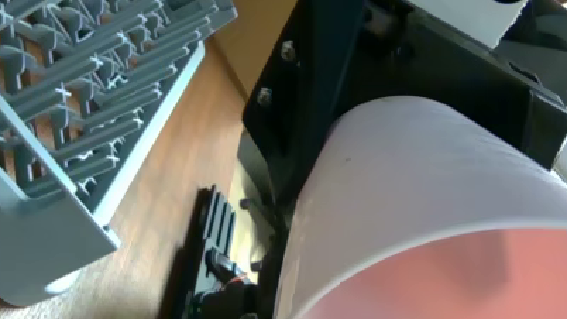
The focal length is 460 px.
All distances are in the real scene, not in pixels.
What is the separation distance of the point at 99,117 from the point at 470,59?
0.34 metres

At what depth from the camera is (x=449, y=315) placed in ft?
0.42

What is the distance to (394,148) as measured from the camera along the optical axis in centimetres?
10.5

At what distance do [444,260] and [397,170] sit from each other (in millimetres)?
50

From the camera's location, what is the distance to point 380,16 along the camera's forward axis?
16.9 cm

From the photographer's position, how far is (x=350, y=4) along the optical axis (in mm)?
153

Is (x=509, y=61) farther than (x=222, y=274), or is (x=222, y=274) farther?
(x=222, y=274)

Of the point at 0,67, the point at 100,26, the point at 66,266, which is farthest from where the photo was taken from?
the point at 100,26

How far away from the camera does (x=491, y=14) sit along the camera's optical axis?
17.4cm

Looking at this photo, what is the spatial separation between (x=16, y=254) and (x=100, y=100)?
21.5cm

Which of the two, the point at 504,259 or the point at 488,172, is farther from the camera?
the point at 504,259

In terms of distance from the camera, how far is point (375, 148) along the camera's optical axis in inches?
4.29

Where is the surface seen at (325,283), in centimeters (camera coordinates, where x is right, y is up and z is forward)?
(0.7, -2.0, 7.5)

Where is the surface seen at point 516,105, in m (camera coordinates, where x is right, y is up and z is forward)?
(0.085, 0.020, 0.170)

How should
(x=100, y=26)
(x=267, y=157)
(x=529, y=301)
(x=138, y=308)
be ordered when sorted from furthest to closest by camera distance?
(x=100, y=26) > (x=138, y=308) > (x=267, y=157) > (x=529, y=301)

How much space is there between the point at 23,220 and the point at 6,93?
0.13 m

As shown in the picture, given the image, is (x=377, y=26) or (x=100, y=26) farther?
(x=100, y=26)

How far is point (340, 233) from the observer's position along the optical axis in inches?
3.32

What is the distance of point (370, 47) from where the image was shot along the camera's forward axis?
0.559 feet

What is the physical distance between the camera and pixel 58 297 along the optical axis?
13.39 inches

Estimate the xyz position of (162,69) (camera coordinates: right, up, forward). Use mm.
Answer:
(-128, 94, 485)

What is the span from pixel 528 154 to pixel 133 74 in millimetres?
437

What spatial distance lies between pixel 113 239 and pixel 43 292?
0.07 meters
